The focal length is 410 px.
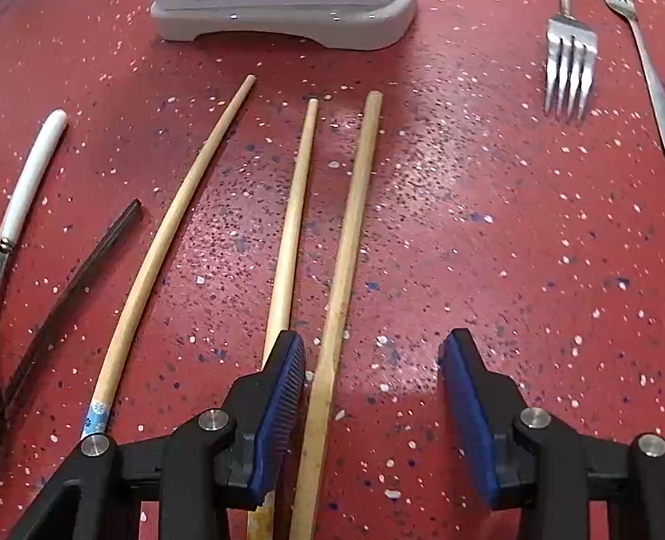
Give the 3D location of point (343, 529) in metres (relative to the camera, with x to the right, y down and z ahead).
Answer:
(0.002, 0.082, 0.111)

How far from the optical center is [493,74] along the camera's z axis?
0.554ft

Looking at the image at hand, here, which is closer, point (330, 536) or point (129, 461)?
point (129, 461)

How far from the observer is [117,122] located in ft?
0.608

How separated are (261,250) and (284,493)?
0.279 feet

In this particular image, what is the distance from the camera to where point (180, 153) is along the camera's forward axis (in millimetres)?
171

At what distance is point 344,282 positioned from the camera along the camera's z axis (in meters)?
0.138

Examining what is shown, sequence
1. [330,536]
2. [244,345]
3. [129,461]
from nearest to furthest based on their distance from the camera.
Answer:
1. [129,461]
2. [330,536]
3. [244,345]

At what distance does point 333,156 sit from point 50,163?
161 mm

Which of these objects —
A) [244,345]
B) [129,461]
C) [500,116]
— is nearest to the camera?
[129,461]

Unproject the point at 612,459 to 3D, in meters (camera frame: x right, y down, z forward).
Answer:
(0.055, 0.040, 0.062)

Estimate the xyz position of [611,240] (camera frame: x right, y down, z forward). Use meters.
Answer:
(0.108, -0.010, 0.133)

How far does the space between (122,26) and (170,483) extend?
0.290m

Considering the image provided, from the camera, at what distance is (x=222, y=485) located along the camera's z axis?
68 millimetres

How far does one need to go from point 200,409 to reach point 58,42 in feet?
1.009

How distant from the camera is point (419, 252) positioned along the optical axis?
14.1cm

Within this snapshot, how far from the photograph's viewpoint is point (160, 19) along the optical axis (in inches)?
7.51

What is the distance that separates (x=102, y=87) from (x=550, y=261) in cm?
25.1

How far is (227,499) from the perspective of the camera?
0.226 ft

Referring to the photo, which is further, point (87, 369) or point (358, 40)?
point (358, 40)

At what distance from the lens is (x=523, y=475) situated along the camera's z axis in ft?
0.207

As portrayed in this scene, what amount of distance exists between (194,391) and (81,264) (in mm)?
79

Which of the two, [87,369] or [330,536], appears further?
[87,369]
